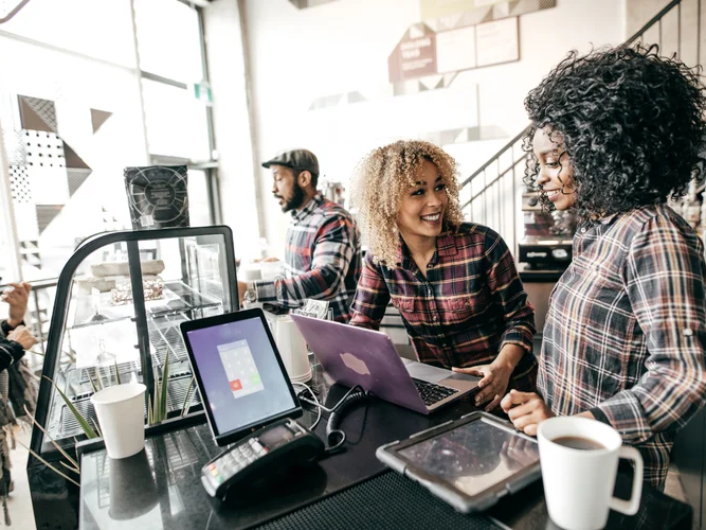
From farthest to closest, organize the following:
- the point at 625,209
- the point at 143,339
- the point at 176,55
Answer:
the point at 176,55 → the point at 143,339 → the point at 625,209

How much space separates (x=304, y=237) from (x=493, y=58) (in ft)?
11.9

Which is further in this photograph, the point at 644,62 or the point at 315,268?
the point at 315,268

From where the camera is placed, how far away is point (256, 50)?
20.8 feet

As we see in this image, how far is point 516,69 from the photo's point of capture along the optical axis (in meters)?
4.96

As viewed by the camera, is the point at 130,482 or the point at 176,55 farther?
the point at 176,55

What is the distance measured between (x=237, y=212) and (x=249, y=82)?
5.58 ft

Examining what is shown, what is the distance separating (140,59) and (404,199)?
16.0 feet

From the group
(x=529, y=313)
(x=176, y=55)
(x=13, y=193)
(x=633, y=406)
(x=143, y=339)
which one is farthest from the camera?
(x=176, y=55)

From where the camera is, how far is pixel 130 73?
16.8 feet

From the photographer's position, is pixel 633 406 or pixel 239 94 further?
pixel 239 94

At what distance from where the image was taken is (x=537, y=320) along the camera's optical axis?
3.57 m

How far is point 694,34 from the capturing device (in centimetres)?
432

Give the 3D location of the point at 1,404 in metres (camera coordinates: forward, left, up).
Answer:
(1.82, 1.29, -0.51)

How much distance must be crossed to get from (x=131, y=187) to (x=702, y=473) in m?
2.20

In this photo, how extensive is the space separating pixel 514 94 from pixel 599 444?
5024mm

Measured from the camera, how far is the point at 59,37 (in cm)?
435

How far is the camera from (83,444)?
0.94m

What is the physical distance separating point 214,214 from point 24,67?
2.85m

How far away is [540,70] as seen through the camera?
192 inches

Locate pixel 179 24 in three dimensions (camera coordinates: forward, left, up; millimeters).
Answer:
(5980, 2127, 2945)

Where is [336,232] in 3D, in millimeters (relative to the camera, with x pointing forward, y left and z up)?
(2416, 83, 162)

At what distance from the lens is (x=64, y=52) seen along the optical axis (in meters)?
4.39
